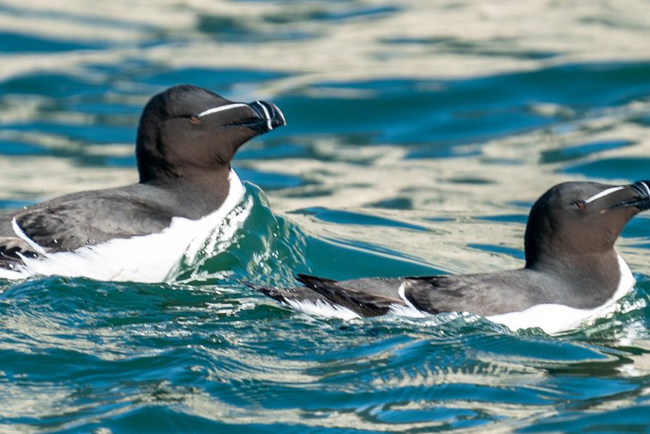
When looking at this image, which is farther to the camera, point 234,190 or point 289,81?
point 289,81

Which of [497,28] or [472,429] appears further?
[497,28]

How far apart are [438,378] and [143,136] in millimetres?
5096

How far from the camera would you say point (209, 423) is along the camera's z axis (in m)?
15.5

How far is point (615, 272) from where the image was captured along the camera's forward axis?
62.1 ft

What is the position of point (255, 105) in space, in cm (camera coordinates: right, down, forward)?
(-48, -77, 2057)

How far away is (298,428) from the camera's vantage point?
1522cm

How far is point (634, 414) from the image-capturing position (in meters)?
15.2

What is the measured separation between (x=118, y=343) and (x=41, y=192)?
11.6 meters

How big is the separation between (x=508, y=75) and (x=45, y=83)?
18.4 ft

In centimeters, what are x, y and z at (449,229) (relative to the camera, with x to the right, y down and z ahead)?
(108, 11, 2574)

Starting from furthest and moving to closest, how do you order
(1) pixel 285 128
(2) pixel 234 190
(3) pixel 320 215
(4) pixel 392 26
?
(4) pixel 392 26 → (1) pixel 285 128 → (3) pixel 320 215 → (2) pixel 234 190

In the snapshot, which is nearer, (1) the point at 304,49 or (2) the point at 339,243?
(2) the point at 339,243

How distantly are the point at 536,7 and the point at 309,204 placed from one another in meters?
13.8

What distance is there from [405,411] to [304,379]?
1.06 m

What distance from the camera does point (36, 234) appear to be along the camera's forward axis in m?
19.4

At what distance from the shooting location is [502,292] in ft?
58.2

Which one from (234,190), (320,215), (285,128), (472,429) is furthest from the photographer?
(285,128)

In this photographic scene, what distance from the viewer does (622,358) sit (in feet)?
56.9

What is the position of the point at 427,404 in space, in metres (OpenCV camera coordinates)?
(0.54, 0.98, 15.68)

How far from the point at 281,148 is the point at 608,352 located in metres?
15.2

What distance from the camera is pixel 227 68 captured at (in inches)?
1438

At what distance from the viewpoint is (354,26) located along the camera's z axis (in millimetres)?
40215
